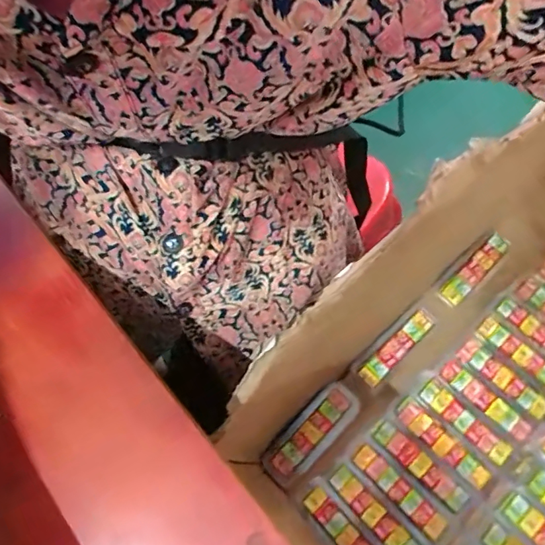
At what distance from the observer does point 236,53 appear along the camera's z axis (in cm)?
22.0

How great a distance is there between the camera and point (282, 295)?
406mm

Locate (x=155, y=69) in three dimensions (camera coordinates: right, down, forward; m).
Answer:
(-0.059, -0.101, 0.231)

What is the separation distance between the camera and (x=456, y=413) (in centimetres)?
57.7

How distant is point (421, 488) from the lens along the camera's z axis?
0.542 meters

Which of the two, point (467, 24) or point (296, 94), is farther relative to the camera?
point (296, 94)

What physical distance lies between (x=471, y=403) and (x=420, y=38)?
0.498 m

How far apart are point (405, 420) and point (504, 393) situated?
13.1 centimetres

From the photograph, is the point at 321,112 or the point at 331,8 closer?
the point at 331,8

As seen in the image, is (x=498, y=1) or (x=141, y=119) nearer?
(x=498, y=1)

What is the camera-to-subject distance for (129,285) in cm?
39.2

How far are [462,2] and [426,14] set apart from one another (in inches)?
0.61

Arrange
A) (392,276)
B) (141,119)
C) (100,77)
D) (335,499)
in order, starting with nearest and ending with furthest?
(100,77)
(141,119)
(335,499)
(392,276)

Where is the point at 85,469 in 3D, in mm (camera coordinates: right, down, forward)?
(-114, 121, 283)

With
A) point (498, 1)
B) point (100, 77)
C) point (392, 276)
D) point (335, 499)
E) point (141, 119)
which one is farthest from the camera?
point (392, 276)

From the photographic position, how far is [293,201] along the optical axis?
368mm

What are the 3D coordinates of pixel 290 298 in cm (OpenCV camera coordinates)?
(1.5, 2.3, 40.5)

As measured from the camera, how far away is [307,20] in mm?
197

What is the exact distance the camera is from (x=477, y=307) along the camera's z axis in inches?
29.44

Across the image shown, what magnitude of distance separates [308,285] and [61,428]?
0.711 feet

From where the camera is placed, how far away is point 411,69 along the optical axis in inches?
8.77

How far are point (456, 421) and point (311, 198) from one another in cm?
37.0

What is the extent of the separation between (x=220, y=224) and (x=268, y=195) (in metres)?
0.044
